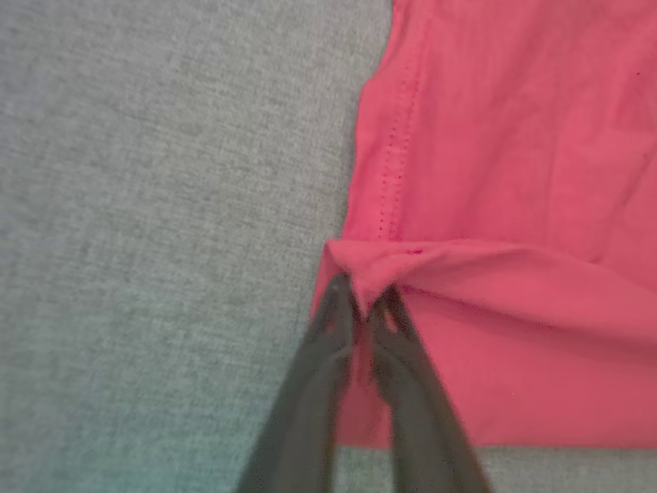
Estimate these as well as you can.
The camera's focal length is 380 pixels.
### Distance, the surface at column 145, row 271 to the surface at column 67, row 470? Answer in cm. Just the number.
5

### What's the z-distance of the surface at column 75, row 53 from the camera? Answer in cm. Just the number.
10

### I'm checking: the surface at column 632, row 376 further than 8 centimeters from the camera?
Yes

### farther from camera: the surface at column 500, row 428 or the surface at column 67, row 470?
surface at column 500, row 428

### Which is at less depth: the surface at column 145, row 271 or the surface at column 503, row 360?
surface at column 145, row 271

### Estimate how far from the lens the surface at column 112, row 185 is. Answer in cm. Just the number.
9

